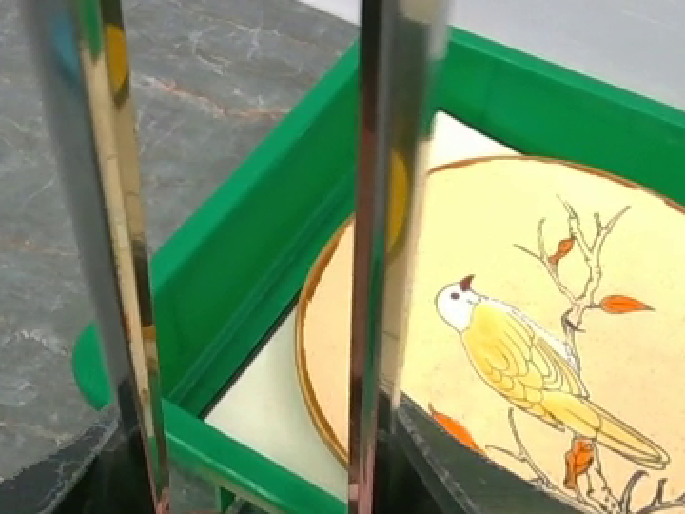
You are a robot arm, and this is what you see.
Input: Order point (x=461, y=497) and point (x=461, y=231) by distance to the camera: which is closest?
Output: Point (x=461, y=497), I think.
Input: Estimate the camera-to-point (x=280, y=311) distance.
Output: The depth is 12.3 inches.
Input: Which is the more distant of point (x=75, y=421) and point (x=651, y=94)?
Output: Point (x=651, y=94) is the farther one.
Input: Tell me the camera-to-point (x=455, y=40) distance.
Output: Depth: 14.2 inches.
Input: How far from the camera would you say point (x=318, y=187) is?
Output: It's roughly 13.4 inches from the lens.
